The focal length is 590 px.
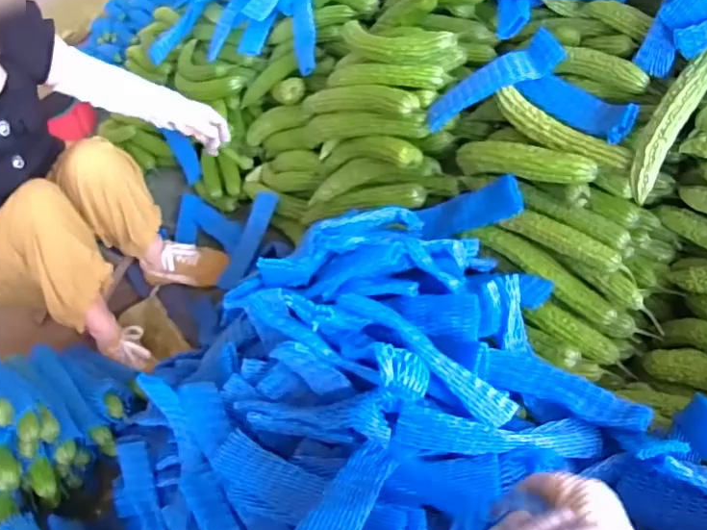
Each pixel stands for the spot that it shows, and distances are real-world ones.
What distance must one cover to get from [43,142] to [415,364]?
0.84 m

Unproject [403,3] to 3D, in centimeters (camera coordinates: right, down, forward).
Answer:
(6.7, -42.7, 90.4)

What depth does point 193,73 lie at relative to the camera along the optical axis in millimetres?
1367

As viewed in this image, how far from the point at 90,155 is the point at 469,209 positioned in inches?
25.99

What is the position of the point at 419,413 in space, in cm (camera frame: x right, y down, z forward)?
(6.7, 16.2, 62.8)

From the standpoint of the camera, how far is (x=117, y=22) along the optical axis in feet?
7.12

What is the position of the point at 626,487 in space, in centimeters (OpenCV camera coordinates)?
(28.8, 25.2, 57.0)

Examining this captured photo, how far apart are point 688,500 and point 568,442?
0.498ft

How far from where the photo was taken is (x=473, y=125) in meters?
0.92

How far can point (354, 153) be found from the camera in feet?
3.42

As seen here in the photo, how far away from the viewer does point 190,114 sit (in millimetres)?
1115

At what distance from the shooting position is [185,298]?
3.937ft

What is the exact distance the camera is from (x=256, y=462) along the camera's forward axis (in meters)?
0.66

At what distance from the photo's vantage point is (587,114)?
756 mm

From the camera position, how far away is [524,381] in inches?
26.88

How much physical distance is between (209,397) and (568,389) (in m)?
0.45
